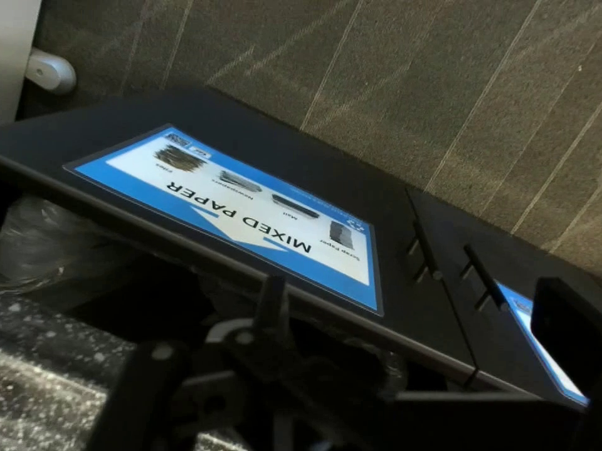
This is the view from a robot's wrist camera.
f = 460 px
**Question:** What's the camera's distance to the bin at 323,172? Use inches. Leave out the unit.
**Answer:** 28.4

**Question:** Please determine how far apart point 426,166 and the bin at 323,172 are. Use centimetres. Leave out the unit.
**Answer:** 35.0

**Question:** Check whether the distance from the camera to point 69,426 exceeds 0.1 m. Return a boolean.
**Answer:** true

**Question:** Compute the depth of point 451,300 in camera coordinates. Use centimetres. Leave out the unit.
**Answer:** 48.8

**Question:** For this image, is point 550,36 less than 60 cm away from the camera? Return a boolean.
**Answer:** false

